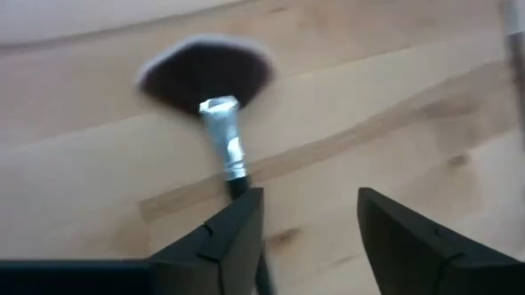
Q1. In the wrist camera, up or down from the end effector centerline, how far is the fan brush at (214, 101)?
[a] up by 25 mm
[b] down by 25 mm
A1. a

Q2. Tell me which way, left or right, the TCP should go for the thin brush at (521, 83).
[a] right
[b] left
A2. a

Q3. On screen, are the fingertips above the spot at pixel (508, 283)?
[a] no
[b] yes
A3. b

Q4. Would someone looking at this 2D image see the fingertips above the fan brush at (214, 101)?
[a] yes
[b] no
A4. b

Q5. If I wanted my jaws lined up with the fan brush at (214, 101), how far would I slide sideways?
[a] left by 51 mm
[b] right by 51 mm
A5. a

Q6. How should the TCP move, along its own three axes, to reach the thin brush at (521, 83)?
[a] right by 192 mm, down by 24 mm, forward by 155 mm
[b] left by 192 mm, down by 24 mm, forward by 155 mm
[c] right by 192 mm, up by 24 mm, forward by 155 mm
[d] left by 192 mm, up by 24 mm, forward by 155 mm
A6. c

